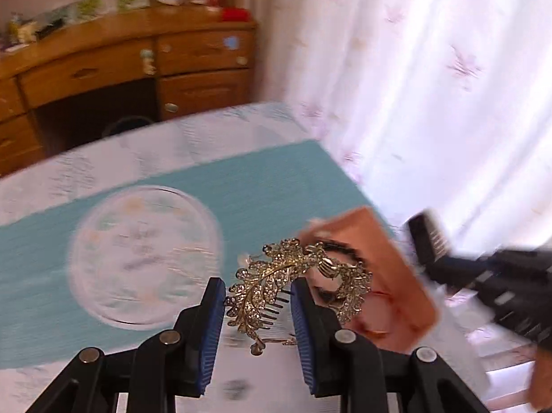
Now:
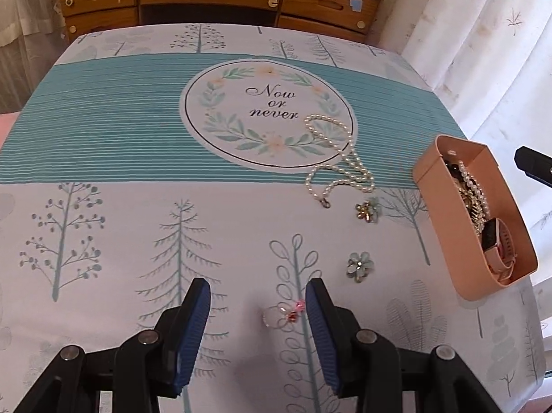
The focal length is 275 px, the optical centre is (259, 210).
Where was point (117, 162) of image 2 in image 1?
[46, 346]
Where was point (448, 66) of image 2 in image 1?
[333, 89]
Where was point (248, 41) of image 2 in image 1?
[114, 165]
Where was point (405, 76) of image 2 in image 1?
[279, 134]
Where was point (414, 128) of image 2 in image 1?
[287, 210]
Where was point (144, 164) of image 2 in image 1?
[64, 344]
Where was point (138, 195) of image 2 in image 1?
hidden
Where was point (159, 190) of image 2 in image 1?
hidden
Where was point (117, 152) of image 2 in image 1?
[43, 336]
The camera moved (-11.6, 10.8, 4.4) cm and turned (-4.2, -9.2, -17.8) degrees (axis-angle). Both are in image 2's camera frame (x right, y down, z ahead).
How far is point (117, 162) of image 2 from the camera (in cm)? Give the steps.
Match in image 1: (46, 346)
Lens distortion: too large to triangulate
Depth ≈ 22.6 cm
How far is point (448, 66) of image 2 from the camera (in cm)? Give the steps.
Match in image 1: (333, 89)
Lens distortion: too large to triangulate
Depth ≈ 48.5 cm
